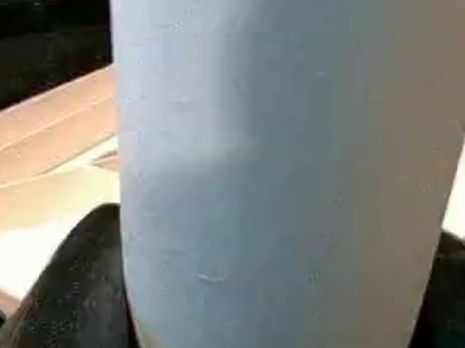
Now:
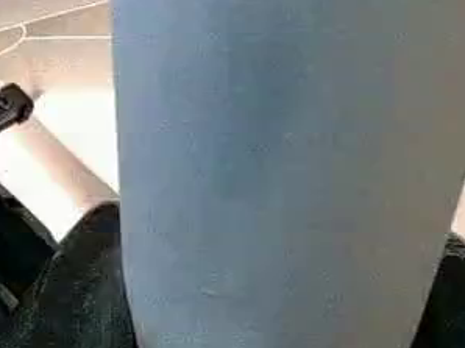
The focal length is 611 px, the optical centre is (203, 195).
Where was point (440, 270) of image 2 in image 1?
on the gripper
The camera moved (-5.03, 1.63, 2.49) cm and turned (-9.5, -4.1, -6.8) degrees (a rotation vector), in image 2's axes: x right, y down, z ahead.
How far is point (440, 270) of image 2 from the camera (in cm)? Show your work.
Match in image 1: it moves with the camera, so can't triangulate
Estimated depth: about 7.3 cm
